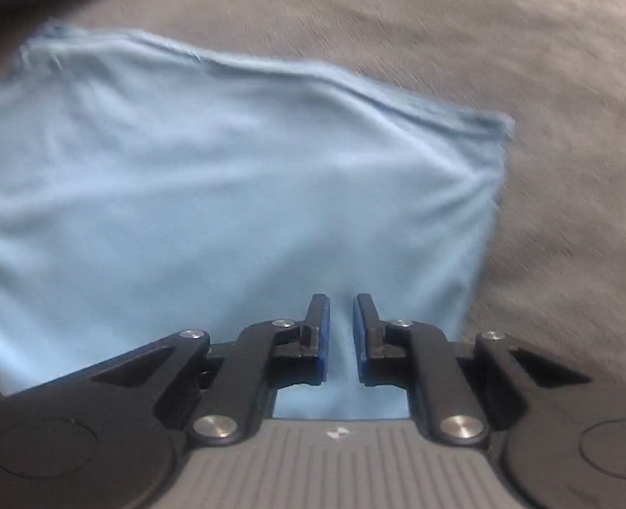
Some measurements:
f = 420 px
[INFO] depth of point <144, 5>: 0.356 metres
[INFO] direct distance point <312, 112>–point <203, 154>: 0.072 metres
[INFO] sensor-to-point <312, 112> distance: 0.247 metres
